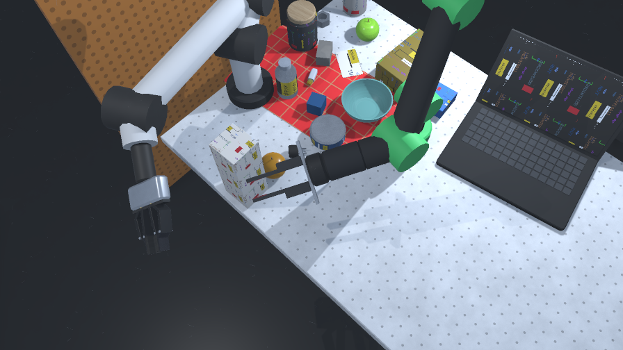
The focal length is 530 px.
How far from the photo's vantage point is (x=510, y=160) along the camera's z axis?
1225 mm

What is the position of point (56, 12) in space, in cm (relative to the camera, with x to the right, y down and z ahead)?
(-60.5, -38.7, 126.8)

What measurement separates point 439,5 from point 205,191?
4.589 feet

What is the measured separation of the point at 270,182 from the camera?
1.23 metres

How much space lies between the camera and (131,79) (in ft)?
5.22

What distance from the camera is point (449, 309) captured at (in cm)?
108.3

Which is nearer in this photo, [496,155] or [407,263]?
[407,263]

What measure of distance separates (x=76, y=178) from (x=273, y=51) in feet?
3.85

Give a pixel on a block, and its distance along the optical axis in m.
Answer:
(324, 53), 1.365 m

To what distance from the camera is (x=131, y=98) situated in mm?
1037

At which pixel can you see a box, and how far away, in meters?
(239, 164), 1.037 meters

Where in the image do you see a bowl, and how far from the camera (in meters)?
(367,100), 1.325 meters

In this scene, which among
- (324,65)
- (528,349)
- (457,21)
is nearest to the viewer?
(457,21)

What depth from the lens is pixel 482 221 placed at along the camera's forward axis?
117.1cm

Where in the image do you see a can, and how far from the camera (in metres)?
(327,132), 1.248 metres

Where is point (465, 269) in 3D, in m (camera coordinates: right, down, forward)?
(0.324, 0.198, 1.122)

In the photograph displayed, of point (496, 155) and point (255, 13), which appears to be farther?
point (496, 155)

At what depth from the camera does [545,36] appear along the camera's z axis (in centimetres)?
243.2

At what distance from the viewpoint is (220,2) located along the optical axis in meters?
1.11

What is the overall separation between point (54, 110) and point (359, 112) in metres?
1.59

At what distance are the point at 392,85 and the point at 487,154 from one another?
285 mm
